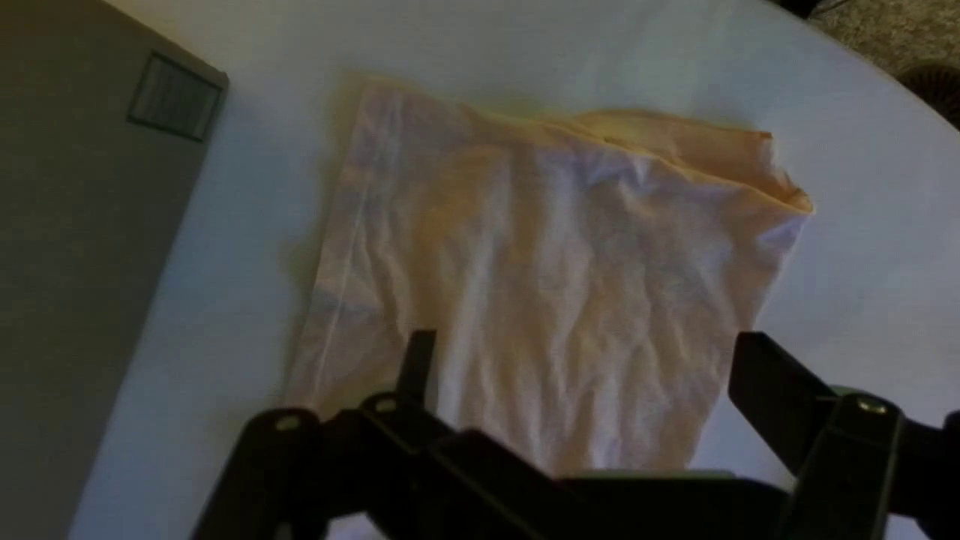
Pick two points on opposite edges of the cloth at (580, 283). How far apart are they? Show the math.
Actual size ≈ 28.9 cm
Endpoints: (329, 222), (752, 326)
Size in the image = √((752 − 329)² + (326 − 222)²) = 436 px
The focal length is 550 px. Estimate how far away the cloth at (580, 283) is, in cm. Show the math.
Distance = focal length × actual size / size in the image = 550 × 28.9 / 436 = 36.5 cm
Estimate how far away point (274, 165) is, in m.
0.362
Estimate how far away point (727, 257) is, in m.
0.363
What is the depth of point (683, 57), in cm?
35.6
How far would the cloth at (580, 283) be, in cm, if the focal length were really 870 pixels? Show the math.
Distance = focal length × actual size / size in the image = 870 × 28.9 / 436 = 57.7 cm
